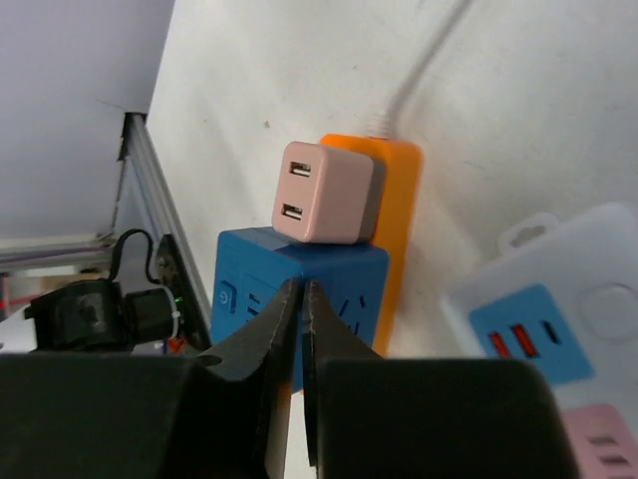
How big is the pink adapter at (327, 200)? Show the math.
True span ≈ 3.7 cm
Opposite edges: (319, 242), (337, 149)
Span in the image = √((337 − 319)² + (242 − 149)²) = 95 px
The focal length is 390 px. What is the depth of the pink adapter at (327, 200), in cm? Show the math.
Depth = focal length × true span / span in the image = 390 × 3.7 / 95 = 15.2 cm
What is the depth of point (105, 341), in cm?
39.0
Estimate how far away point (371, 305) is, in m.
0.18
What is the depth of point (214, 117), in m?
0.37
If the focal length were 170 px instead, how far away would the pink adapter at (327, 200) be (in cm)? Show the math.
Depth = focal length × true span / span in the image = 170 × 3.7 / 95 = 6.6 cm
